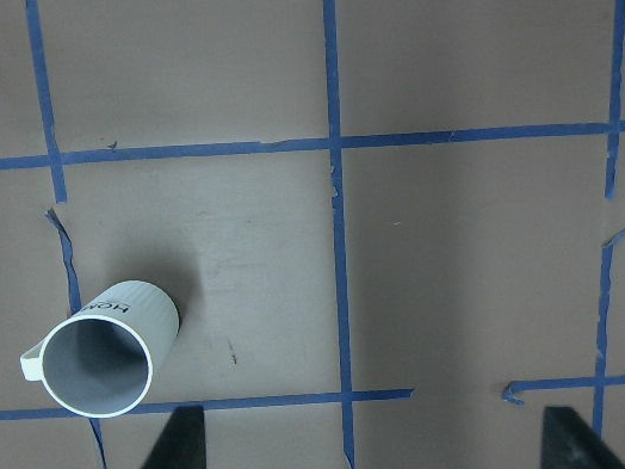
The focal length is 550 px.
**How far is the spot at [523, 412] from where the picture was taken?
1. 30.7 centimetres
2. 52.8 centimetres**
2.

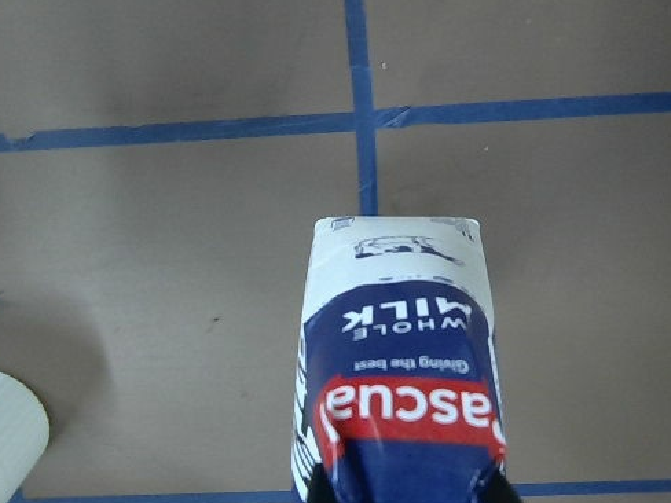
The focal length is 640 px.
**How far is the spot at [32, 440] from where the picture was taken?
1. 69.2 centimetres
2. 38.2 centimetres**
2.

